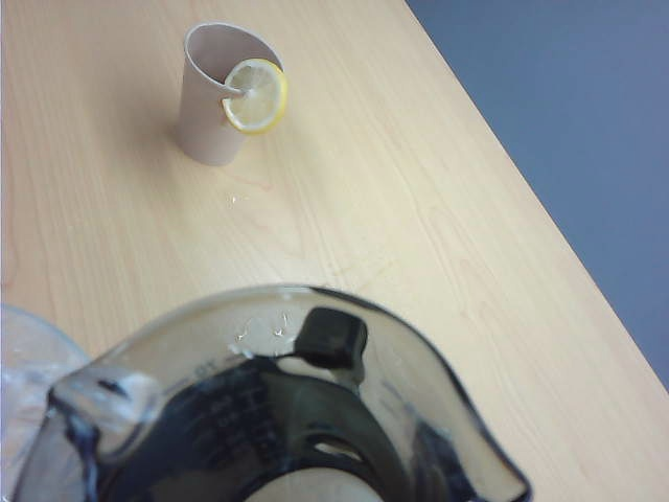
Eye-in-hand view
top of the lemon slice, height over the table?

It reaches 11 cm.

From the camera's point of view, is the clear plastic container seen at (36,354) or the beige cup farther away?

The beige cup is farther.

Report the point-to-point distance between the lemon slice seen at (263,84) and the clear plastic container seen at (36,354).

About 22 cm apart.

